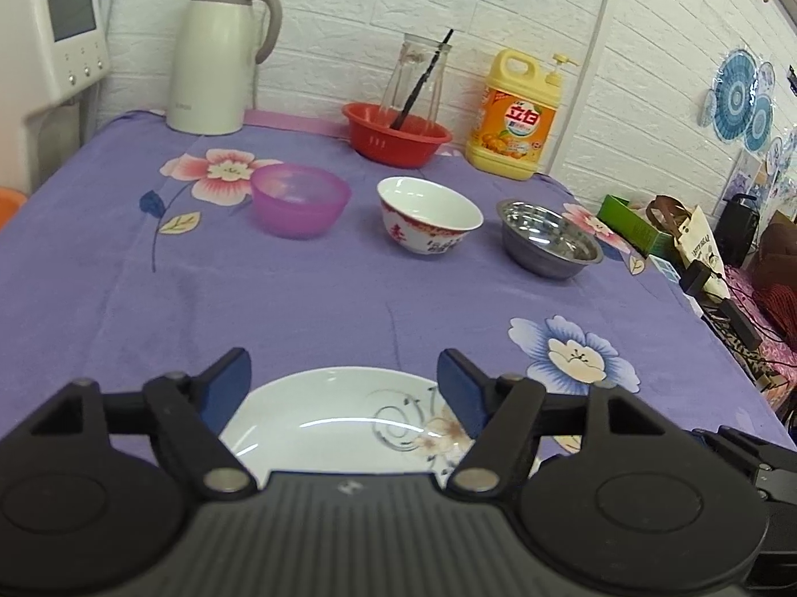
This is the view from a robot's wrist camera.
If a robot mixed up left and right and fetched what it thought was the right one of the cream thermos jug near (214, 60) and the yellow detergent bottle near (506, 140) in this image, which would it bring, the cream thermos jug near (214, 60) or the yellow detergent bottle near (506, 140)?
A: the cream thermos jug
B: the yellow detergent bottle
A: the cream thermos jug
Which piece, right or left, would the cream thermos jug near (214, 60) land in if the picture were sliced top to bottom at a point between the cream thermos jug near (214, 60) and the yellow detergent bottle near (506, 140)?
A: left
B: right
A: left
